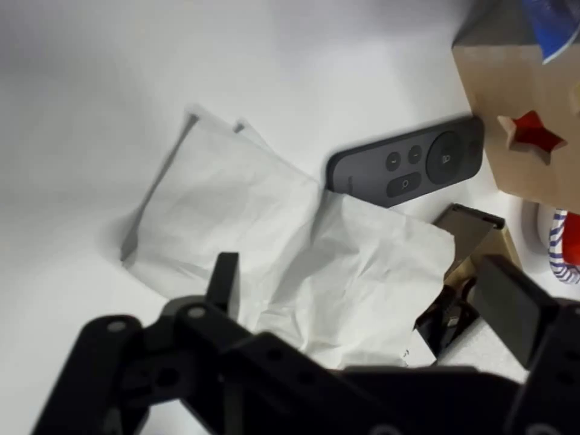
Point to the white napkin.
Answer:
[285,244]

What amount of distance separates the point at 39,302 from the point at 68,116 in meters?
0.09

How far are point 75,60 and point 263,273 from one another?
15.8 cm

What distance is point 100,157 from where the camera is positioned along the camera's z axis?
8.18 inches

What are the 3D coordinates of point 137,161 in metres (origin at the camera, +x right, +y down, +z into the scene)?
(-0.076, -0.028, 0.217)

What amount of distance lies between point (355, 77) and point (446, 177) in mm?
110

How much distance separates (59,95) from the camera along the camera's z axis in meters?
0.19

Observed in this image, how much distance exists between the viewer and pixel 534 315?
5.08 inches

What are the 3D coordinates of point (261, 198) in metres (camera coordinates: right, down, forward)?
(-0.017, -0.011, 0.262)

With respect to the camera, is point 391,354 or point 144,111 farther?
point 391,354

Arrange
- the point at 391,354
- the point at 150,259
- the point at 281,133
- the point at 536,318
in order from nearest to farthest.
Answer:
the point at 536,318, the point at 150,259, the point at 281,133, the point at 391,354

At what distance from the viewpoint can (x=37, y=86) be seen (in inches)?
7.24

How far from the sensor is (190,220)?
24.2 centimetres

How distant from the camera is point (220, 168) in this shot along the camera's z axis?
0.24 meters

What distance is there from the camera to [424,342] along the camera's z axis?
0.33 metres

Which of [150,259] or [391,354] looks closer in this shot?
[150,259]

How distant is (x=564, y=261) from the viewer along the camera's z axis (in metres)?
0.41

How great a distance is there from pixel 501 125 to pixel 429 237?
106 millimetres
